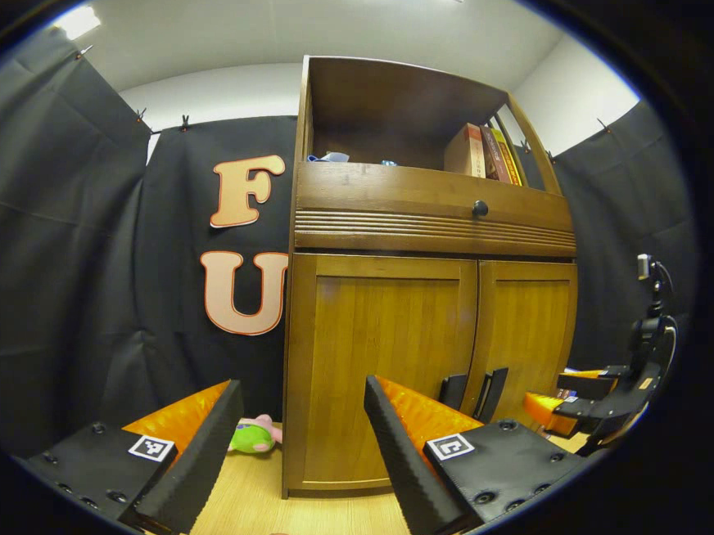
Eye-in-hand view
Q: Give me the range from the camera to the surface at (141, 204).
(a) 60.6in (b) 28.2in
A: (b) 28.2in
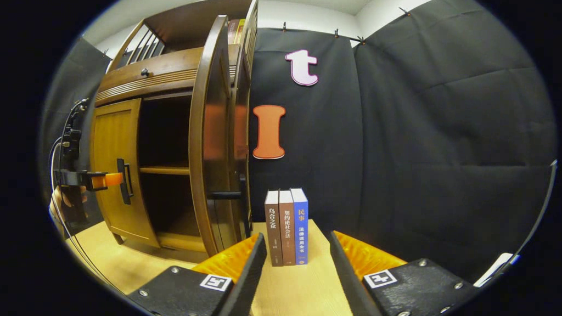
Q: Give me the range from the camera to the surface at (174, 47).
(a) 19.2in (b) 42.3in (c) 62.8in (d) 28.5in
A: (d) 28.5in
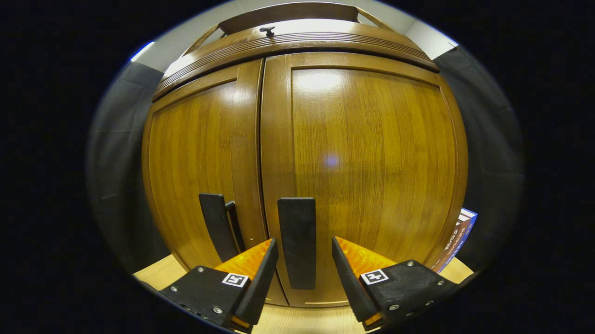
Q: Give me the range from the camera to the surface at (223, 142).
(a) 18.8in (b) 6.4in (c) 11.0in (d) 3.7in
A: (b) 6.4in
